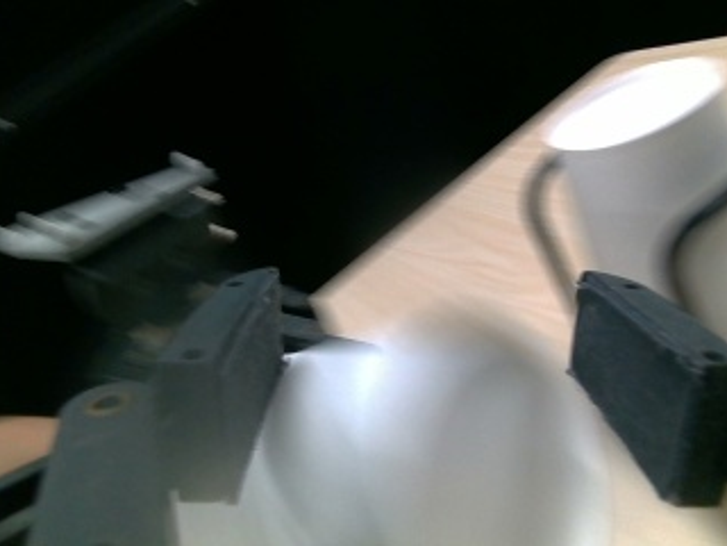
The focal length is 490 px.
For this image, determine the depth of the surface at (3, 342). Roughly is fine. Tell me briefly. 0.99 m.
For this image, determine the depth of the surface at (369, 71). Roughly is fine. Tell me briefly. 0.87 m.
For this image, determine the depth of the surface at (171, 399). Roughly is fine. Tell me briefly. 0.07 m.
For this image, determine the depth of the surface at (723, 112). Roughly is fine. Tell me briefly. 0.14 m.
For this image, determine the depth of the surface at (394, 94). Roughly is fine. Tell me briefly. 0.89 m.
